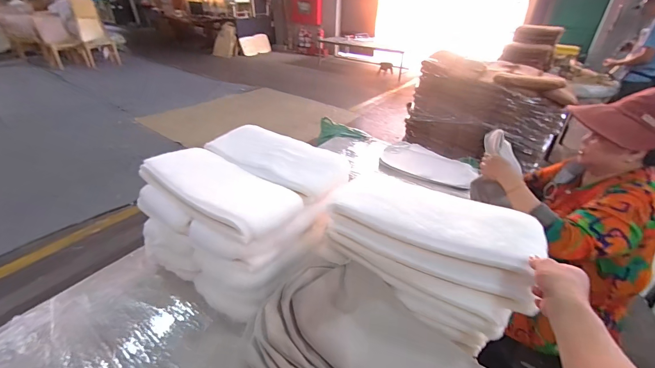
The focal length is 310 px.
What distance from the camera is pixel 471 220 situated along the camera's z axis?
71.8cm

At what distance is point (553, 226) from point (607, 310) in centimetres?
36.6

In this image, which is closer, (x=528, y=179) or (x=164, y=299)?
(x=164, y=299)

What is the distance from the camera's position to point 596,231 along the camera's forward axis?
2.851 feet

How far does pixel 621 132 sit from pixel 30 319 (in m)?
1.706

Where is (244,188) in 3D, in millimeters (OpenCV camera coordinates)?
(-198, 12, 754)

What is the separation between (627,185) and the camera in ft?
2.965

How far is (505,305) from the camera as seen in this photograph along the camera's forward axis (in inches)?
24.34

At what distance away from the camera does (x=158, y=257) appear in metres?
0.903

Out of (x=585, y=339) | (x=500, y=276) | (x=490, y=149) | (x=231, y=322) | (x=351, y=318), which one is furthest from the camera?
(x=490, y=149)

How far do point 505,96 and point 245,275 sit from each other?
89.70 inches

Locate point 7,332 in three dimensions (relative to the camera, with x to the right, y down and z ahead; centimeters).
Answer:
(-80.5, 37.3, 79.6)

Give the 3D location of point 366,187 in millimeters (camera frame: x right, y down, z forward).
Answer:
(103, 10, 839)

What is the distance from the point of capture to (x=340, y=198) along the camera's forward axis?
77.3 centimetres

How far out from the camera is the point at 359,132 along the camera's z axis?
75.26 inches

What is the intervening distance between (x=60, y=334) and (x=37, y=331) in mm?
57

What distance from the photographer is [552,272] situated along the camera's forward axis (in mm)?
471

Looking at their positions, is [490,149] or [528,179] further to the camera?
[528,179]

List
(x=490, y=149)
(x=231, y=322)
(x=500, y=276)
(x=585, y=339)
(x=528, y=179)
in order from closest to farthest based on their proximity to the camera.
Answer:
(x=585, y=339) < (x=500, y=276) < (x=231, y=322) < (x=490, y=149) < (x=528, y=179)

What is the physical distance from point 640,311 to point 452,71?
1.865 m

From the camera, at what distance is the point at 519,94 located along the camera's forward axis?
221.4 centimetres

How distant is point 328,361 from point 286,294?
0.168 metres
